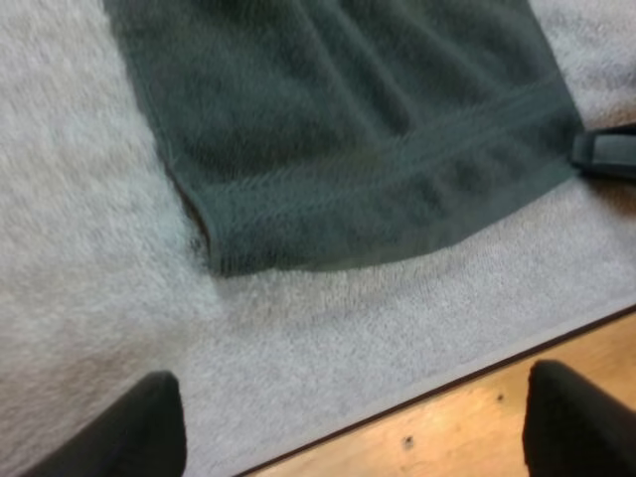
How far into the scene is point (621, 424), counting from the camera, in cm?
Around 7.6 centimeters
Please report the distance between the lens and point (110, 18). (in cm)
Around 27.0 centimeters
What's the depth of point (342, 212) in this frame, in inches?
Around 12.3 inches
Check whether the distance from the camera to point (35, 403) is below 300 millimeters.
Yes
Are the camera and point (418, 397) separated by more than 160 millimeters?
Yes
